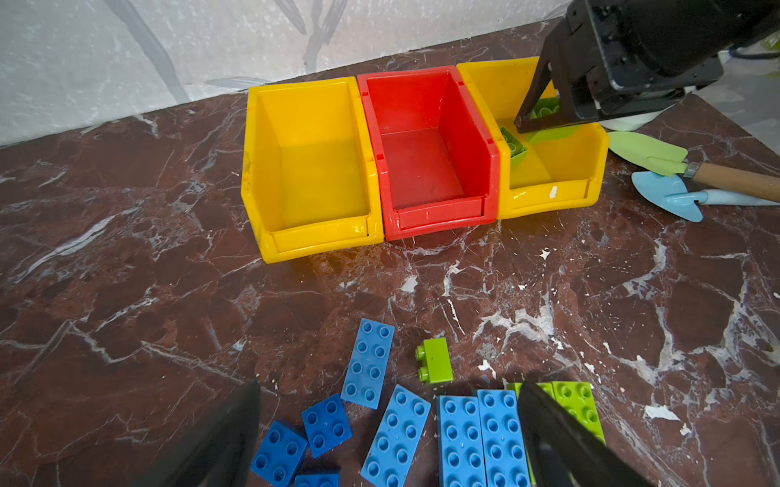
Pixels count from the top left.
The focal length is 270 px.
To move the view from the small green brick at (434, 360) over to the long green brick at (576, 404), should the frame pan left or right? right
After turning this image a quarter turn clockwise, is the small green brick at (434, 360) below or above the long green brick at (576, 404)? above
